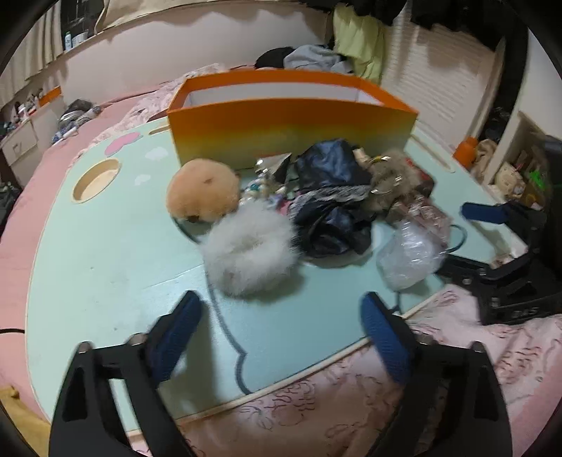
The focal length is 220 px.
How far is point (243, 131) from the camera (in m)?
0.154
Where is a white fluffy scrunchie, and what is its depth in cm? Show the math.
Pixel: (248, 251)
Endpoints: (204, 259), (294, 236)
Size in the image = sqrt((294 - 204)^2 + (259 - 236)^2) = 93 px
Real size: about 5.0 cm
Distance = focal length * real size / size in the image = 220 * 5.0 / 93 = 11.8 cm
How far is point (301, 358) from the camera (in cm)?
10.1
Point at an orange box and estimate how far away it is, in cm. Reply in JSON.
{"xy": [233, 118], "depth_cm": 14.2}
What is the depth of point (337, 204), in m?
0.128
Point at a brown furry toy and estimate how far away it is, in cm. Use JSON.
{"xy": [203, 191], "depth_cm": 12.9}
